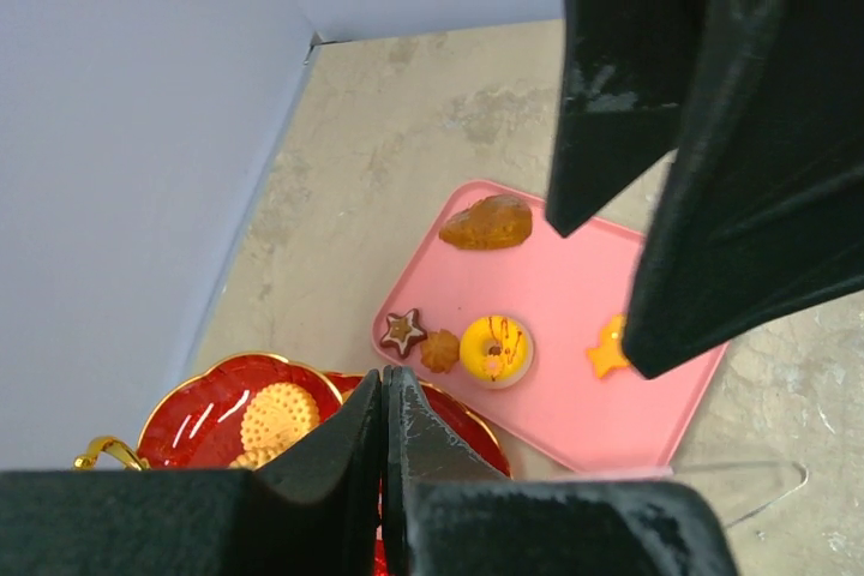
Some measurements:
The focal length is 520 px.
If an object sitting exactly at the photo's centre swapped places with the pink tray located at 610,423, which way would the pink tray located at 610,423 move, left or right? Answer in JSON.
Answer: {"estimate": "left"}
If the image were flipped only top to bottom, which side of the round dotted biscuit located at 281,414 would the doughnut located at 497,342 be on, left or right? Answer in JSON.
Answer: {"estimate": "right"}
To place a cup beside the round dotted biscuit on the side away from the doughnut, should it go left or right of the round dotted biscuit in the image? Answer in JSON.
Answer: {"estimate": "left"}
A robot reported the round dotted biscuit as the less distant object compared with the doughnut. Was that report accurate? Answer in JSON.
Answer: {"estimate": "yes"}
